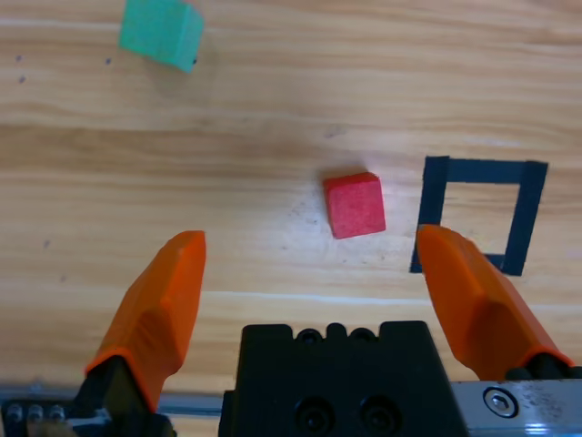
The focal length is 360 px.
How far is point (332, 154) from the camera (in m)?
0.293
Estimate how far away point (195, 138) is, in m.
0.291
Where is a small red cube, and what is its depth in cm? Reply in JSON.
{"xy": [354, 206], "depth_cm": 26.5}
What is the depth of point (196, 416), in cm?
34.7
